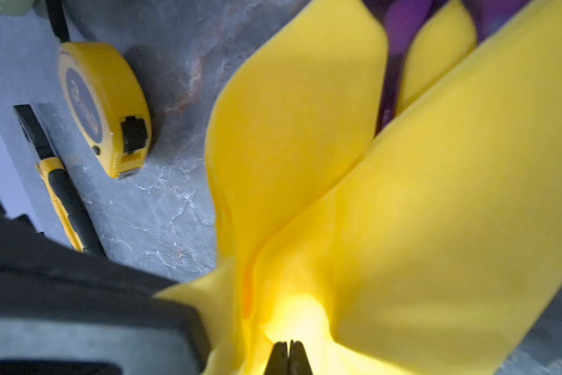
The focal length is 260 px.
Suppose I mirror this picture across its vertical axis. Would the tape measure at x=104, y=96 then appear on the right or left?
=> right
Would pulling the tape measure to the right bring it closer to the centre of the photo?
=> yes
